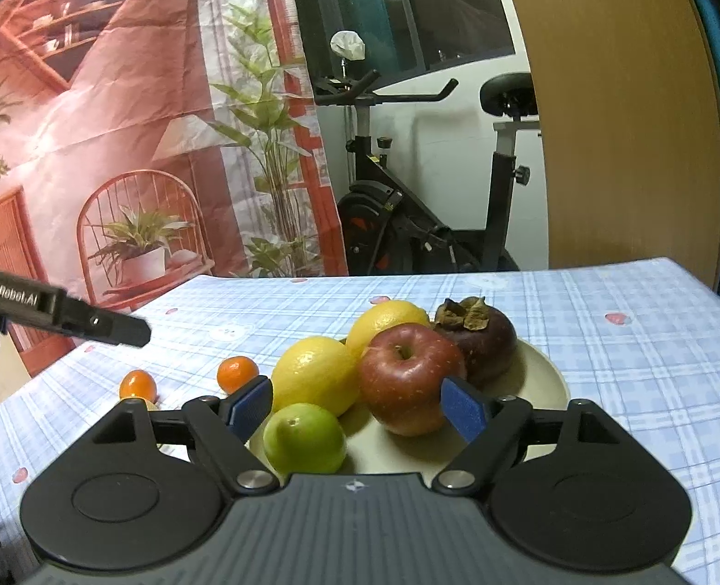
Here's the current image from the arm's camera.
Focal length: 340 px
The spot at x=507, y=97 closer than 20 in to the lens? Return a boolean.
false
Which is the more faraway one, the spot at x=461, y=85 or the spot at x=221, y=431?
the spot at x=461, y=85
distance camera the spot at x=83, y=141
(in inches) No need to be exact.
27 in
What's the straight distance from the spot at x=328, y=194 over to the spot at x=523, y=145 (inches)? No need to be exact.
29 in
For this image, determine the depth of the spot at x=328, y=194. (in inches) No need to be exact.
49 in
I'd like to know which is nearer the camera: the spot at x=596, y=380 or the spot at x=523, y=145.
the spot at x=596, y=380
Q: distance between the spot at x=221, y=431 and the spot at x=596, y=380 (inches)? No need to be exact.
10 in
